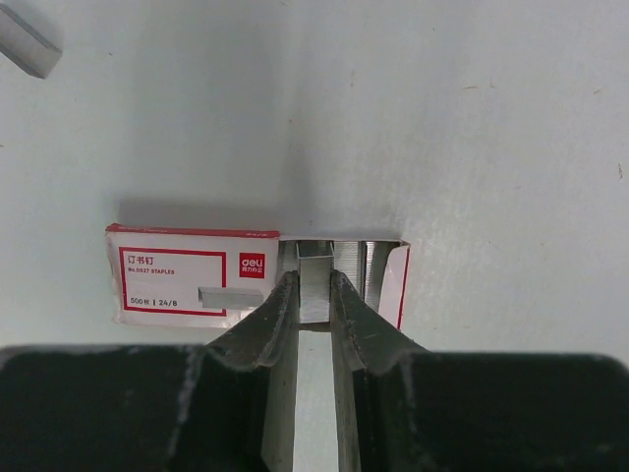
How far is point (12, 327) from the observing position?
0.169m

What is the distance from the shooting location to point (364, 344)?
8.0 centimetres

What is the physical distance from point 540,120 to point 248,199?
11.9cm

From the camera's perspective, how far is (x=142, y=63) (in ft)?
0.474

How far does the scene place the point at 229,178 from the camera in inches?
6.06

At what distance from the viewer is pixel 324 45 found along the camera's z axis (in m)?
0.143

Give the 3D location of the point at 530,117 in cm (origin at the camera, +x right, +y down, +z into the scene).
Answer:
(8.2, -4.7, 14.8)

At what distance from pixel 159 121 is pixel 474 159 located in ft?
0.409

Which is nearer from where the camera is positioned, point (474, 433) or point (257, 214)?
point (474, 433)

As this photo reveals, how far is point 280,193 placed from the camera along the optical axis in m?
0.155

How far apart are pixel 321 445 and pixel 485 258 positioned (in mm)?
117

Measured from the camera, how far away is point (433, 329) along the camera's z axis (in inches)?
6.67

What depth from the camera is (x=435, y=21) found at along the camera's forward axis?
0.141 meters

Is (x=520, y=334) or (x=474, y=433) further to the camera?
(x=520, y=334)

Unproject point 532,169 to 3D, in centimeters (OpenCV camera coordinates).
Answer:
(8.5, -2.8, 15.3)

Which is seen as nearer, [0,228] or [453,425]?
[453,425]

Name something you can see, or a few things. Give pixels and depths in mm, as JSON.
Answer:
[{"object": "red-and-white staple box", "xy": [192, 276], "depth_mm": 151}]

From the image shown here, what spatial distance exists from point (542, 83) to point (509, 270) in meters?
0.075
